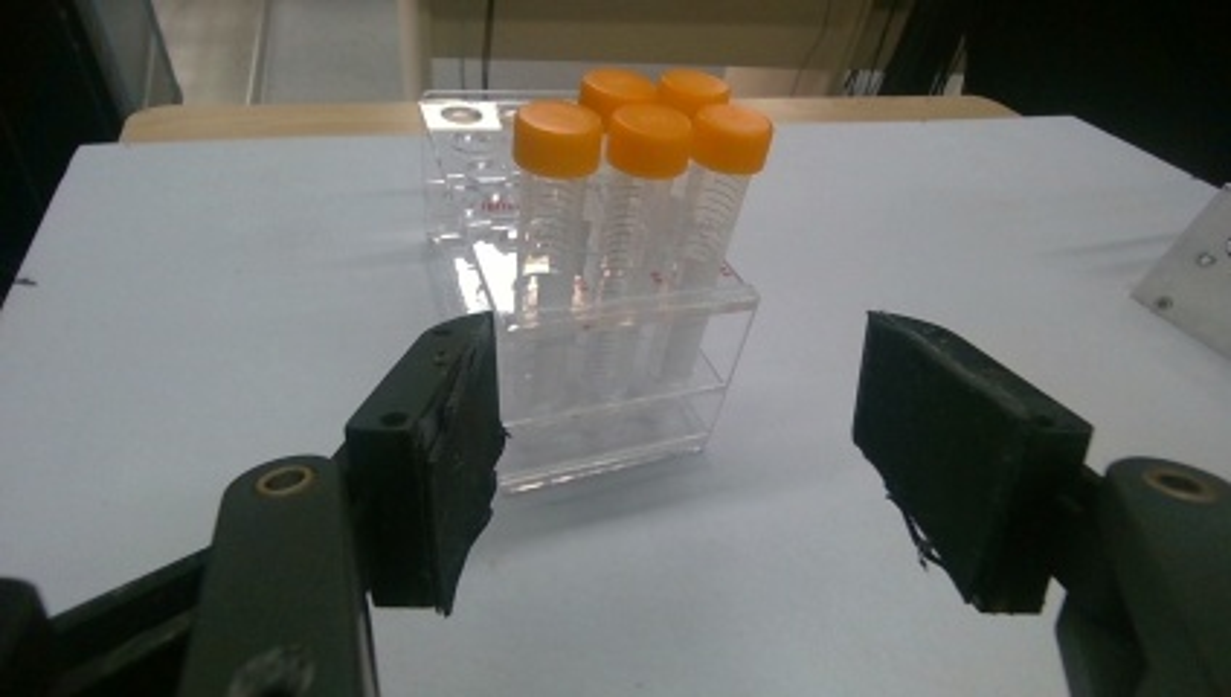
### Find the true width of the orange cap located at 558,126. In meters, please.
Approximately 0.019 m

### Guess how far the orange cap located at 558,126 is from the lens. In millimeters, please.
Approximately 144 mm

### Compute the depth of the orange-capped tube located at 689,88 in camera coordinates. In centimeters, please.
Approximately 17.5 cm

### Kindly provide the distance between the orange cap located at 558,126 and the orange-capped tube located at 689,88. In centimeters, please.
Approximately 5.0 cm

